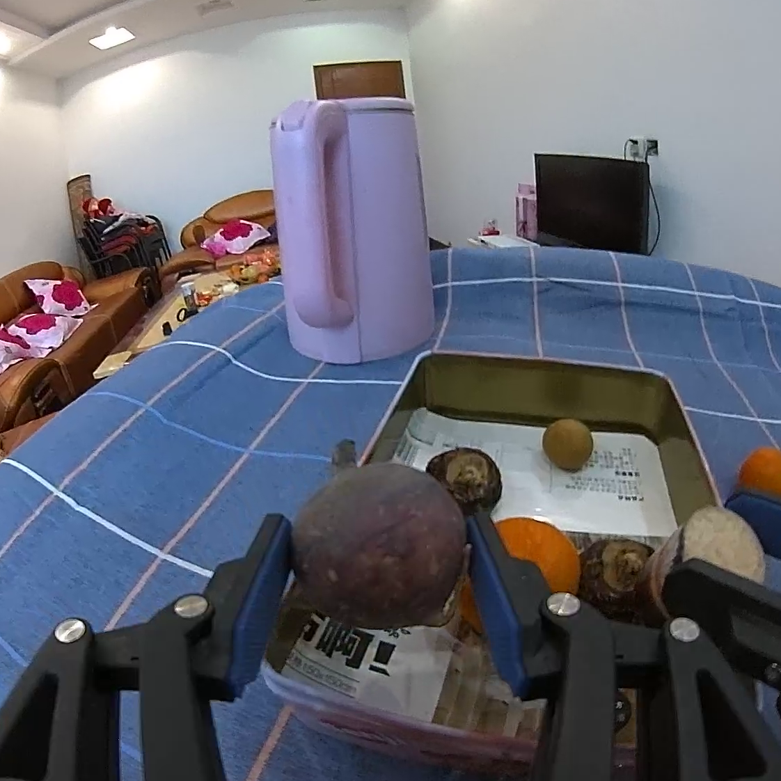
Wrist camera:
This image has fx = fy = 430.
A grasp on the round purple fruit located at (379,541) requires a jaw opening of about 4 centimetres.
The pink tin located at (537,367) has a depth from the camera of 23 centimetres.
